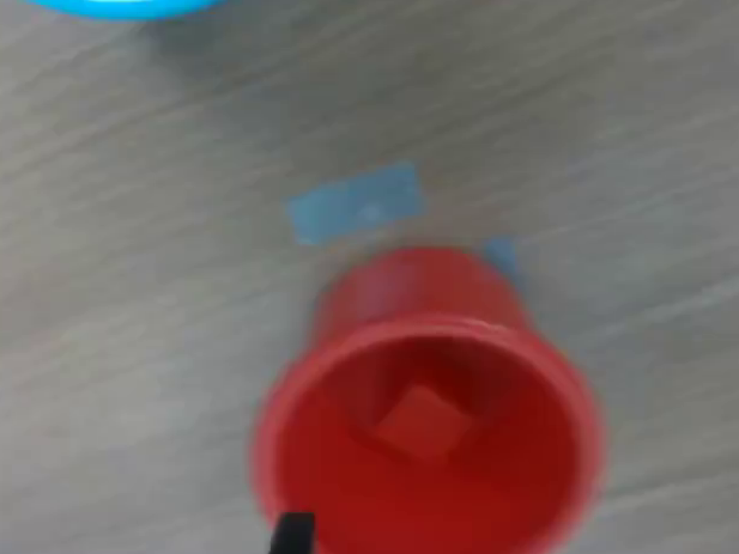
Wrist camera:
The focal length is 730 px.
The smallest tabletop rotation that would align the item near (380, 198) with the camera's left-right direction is 18 deg.
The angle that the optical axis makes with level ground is 66 deg.
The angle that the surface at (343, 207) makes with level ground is 0 deg.
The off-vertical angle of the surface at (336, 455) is 7 deg.
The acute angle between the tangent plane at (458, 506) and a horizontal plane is 89 deg.
